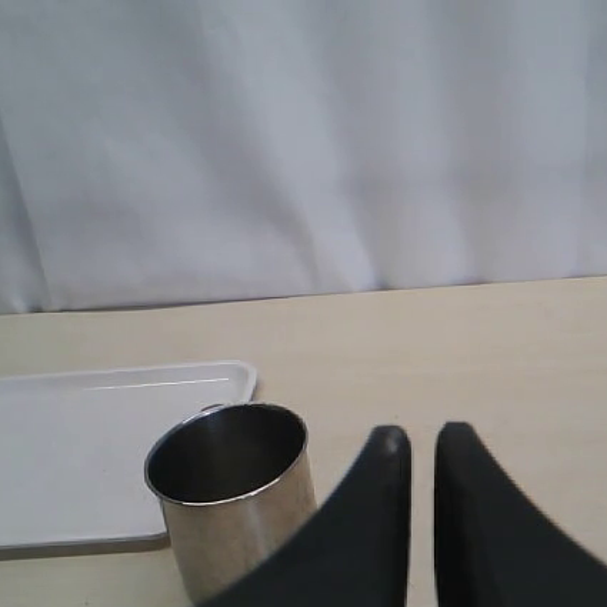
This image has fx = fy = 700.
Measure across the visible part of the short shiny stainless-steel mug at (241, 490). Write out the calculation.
Real span ≈ 7.3 cm
Edges: (164, 519), (308, 466)
Span in pixels = √((308 - 164)² + (519 - 466)²) = 153 px
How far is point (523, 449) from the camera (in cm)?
46.7
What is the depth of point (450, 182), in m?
0.669
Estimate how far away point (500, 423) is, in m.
0.496
